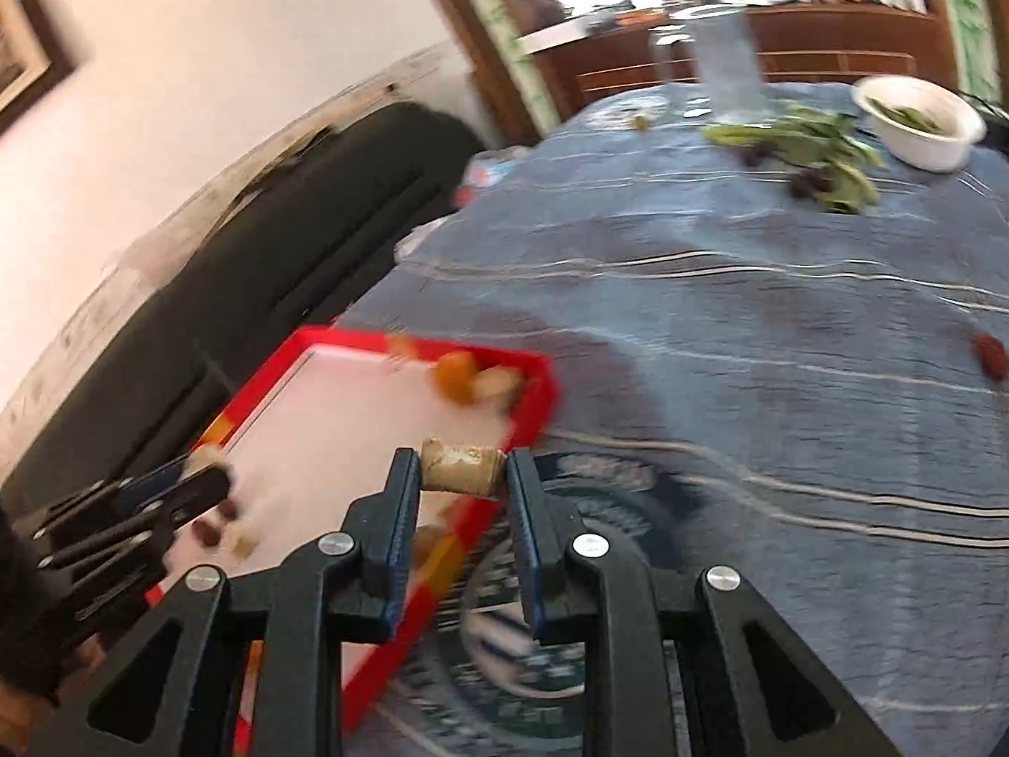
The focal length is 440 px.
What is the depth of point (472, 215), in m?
0.483
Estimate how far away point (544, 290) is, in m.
0.324
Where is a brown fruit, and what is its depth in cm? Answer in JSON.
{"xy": [454, 375], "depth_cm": 26.0}
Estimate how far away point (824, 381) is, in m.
0.164
